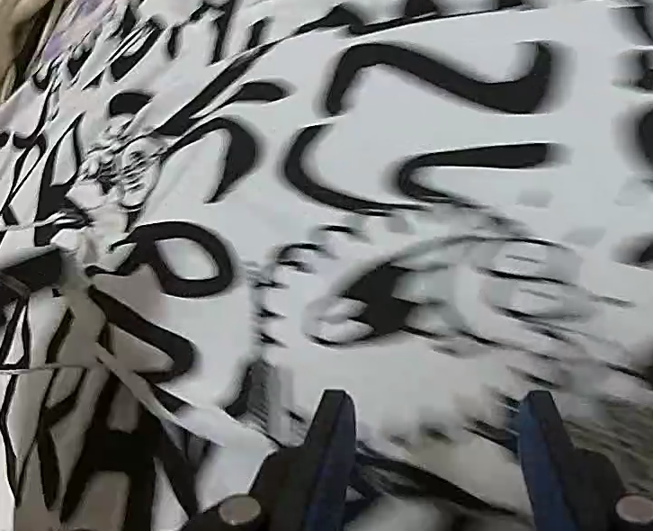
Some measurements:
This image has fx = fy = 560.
Query: The point at (389, 177): more than 10 cm from the lens or not?
Result: Yes
Query: Along the viewing direction, how far away is the point at (219, 50)? Use centimeters.
Result: 32.4 cm
Query: So how far away from us is the point at (389, 5) in this picture? Use centimeters.
Result: 27.2 cm
